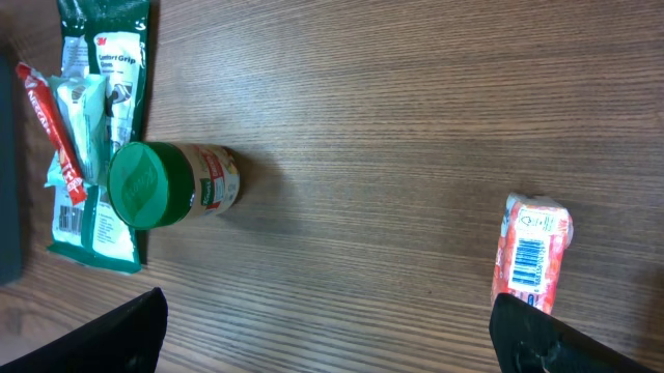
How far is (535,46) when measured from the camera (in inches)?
8.42

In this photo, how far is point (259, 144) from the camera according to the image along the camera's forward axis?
0.300 m

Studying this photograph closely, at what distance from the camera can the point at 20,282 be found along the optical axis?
47.2cm

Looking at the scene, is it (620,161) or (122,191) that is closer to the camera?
(620,161)

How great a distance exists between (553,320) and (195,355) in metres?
0.370

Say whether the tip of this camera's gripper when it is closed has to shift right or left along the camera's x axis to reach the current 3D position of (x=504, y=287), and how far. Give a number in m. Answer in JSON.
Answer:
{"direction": "right", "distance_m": 0.098}

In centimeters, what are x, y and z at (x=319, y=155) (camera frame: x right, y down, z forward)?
(-0.8, -2.5, 27.8)

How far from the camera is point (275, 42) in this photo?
0.936 ft

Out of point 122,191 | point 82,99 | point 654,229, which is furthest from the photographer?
point 82,99

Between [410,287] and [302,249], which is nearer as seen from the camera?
[410,287]

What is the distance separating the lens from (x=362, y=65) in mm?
258

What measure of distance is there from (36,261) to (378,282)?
1.555ft

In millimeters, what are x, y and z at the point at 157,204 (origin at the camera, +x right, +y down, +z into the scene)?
(-122, 13, 238)

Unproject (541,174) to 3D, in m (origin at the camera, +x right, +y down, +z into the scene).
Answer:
(0.139, -0.007, 0.219)

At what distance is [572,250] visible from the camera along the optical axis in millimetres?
215

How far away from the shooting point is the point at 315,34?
27.0 centimetres

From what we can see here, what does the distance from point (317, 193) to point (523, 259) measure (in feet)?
0.513

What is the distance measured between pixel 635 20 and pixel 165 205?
315 mm

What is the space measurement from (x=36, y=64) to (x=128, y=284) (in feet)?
0.980

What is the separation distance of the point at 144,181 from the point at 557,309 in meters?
0.298

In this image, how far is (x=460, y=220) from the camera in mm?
240

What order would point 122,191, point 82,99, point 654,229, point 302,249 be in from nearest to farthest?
point 654,229 → point 122,191 → point 302,249 → point 82,99

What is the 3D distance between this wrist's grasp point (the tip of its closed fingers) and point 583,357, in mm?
58

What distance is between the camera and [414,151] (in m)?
0.249

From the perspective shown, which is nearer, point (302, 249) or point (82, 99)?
point (302, 249)

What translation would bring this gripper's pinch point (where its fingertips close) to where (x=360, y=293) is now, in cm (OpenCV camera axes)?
(2.6, 5.3, 18.0)

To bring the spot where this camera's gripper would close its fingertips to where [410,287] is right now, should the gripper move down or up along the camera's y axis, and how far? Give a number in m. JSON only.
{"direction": "down", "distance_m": 0.044}
